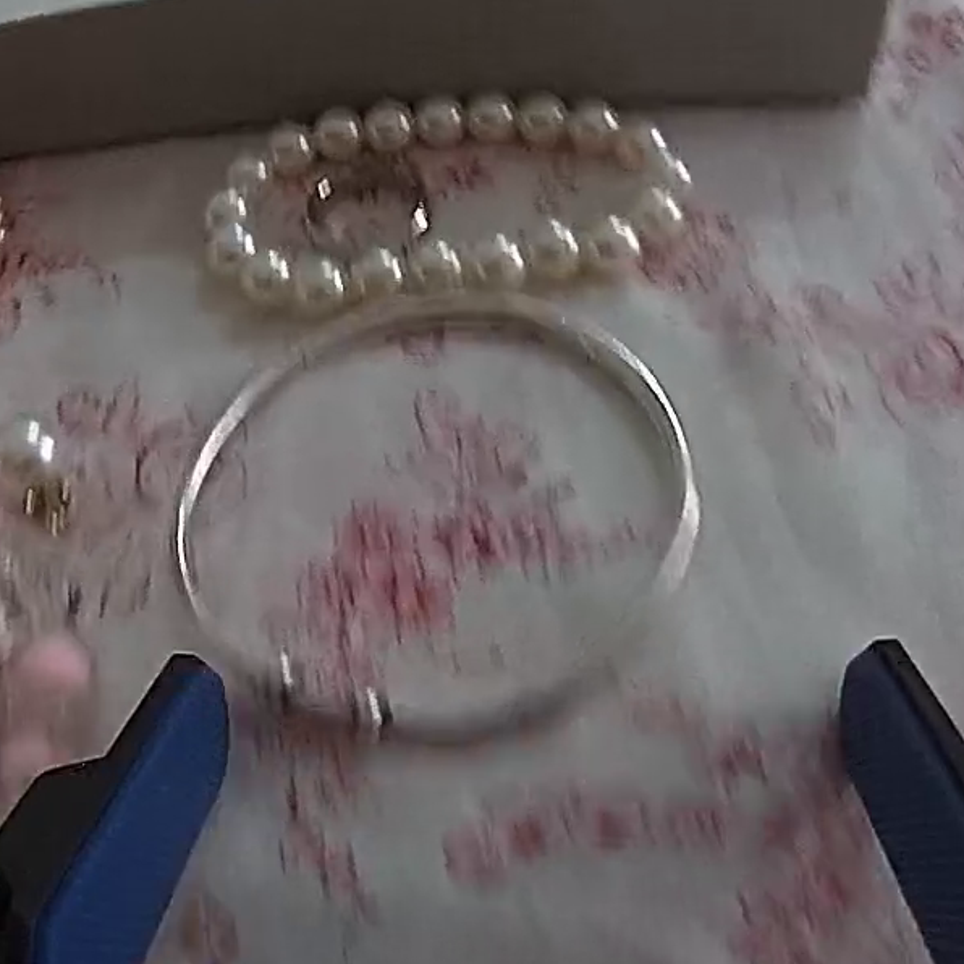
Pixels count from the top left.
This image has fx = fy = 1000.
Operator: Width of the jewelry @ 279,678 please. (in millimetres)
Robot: Approx. 73 mm.
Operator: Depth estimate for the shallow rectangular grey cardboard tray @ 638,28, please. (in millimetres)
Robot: Approx. 167 mm.
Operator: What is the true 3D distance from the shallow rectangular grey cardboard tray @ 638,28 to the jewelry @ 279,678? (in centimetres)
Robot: Approx. 12 cm.
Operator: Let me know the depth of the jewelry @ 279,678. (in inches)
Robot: Approx. 5 in.
